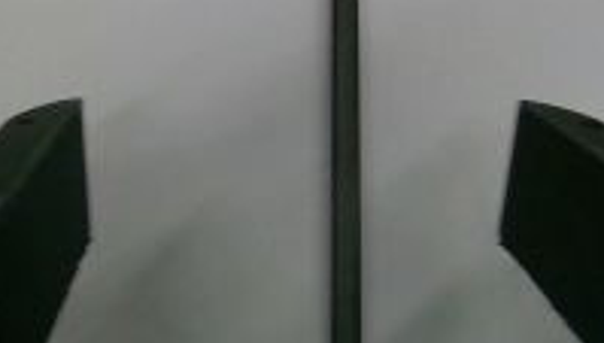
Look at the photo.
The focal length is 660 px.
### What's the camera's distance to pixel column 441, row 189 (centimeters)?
12.6

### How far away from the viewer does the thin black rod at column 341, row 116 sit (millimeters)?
129

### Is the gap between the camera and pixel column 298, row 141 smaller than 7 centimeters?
No.

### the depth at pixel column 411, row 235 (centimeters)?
12.3

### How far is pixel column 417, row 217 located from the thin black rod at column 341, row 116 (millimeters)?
23

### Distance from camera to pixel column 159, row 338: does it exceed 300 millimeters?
No.

